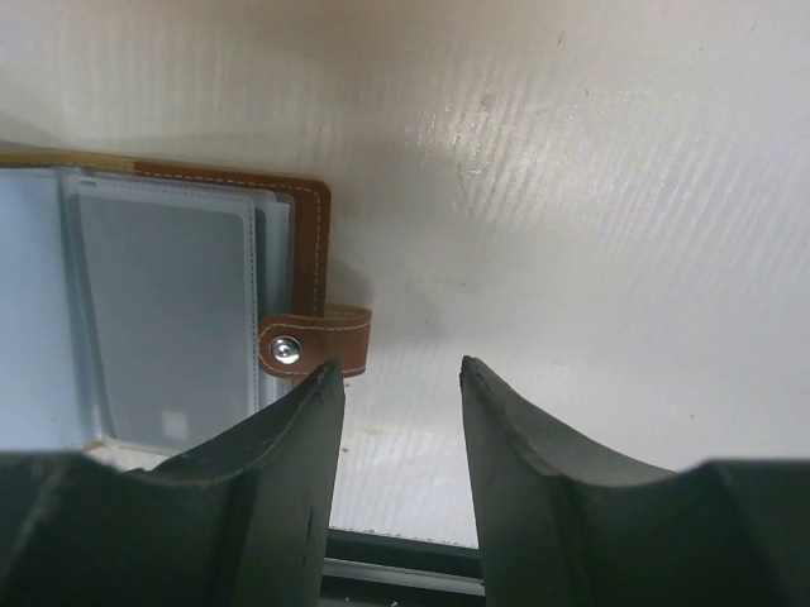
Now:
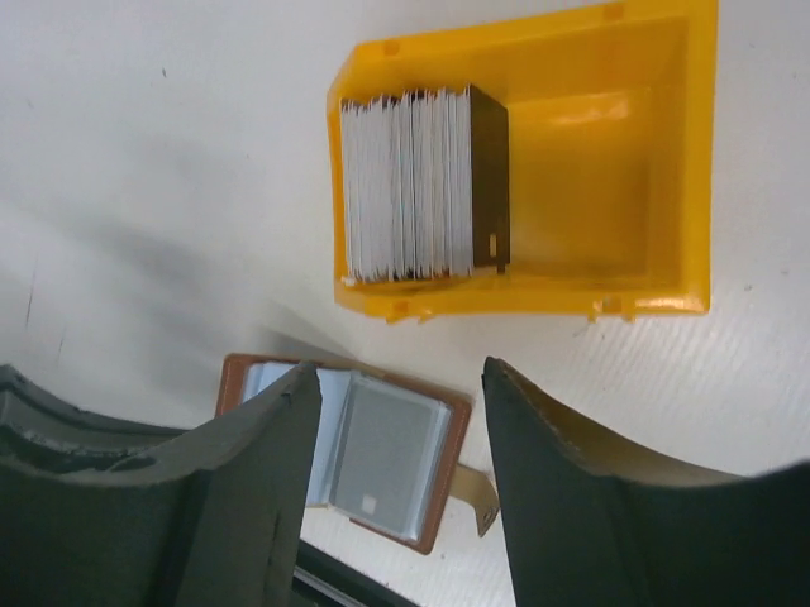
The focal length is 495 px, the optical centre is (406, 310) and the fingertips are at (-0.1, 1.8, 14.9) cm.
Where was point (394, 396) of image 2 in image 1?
[160, 204]
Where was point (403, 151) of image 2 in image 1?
out of view
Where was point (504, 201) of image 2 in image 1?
out of view
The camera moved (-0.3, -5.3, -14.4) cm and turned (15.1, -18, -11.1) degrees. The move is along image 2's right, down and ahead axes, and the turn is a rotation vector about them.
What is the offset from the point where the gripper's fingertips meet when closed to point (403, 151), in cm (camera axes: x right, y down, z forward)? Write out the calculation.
Same point in image 1: out of view, so can't triangulate
Depth by eye ≈ 23.7 cm
Right of the camera = (x − centre x) × depth / focal length = (403 − 406) × 23.7 / 495 = -0.1 cm
Down from the camera = (y − centre y) × depth / focal length = (151 − 310) × 23.7 / 495 = -7.6 cm
Offset = (right, down, depth) − fingertips = (-0.1, -7.6, 23.7) − (-0.1, 1.8, 14.9) = (0.0, -9.4, 8.8) cm
Between the fingers? no
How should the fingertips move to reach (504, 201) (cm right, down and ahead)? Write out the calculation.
Same point in image 1: out of view, so can't triangulate
Depth by eye ≈ 26.6 cm
Right of the camera = (x − centre x) × depth / focal length = (504 − 406) × 26.6 / 495 = 5.3 cm
Down from the camera = (y − centre y) × depth / focal length = (201 − 310) × 26.6 / 495 = -5.9 cm
Offset = (right, down, depth) − fingertips = (5.3, -5.9, 26.6) − (-0.1, 1.8, 14.9) = (5.4, -7.7, 11.7) cm
Between the fingers? no
